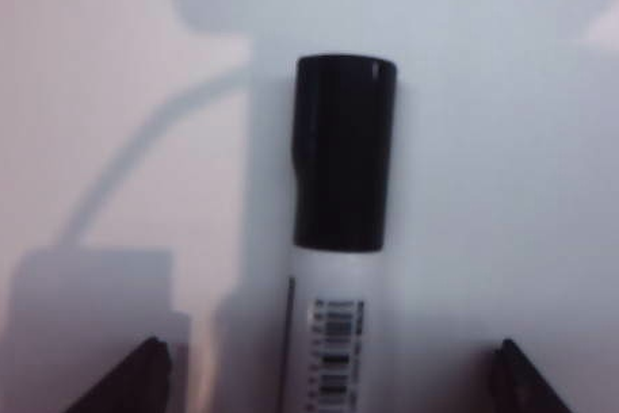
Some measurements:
**what's the in-plane offset to the black marker at (340,249) from the tool tip's line**
0.1 centimeters right, then 1.5 centimeters up

**How far must you still advance to be level with the black marker at (340,249)?**
Approximately 1.0 centimeters

